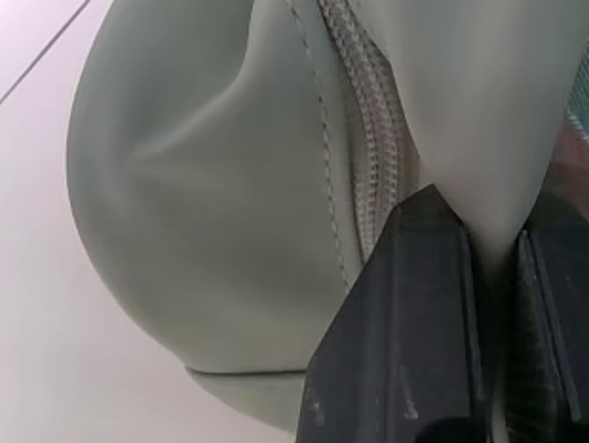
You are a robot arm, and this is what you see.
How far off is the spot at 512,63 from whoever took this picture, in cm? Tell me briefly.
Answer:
Depth: 7.3 cm.
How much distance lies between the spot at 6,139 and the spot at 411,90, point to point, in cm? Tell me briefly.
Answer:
Best guess: 27.9 cm.
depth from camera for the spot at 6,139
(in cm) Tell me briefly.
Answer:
Close to 33.0 cm.
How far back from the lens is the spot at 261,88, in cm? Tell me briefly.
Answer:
Close to 10.0 cm.
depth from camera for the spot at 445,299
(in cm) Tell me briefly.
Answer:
Looks like 6.9 cm.
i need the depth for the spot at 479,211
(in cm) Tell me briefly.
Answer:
Estimated at 7.9 cm.
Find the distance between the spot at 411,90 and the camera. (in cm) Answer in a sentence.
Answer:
That's 8.5 cm.
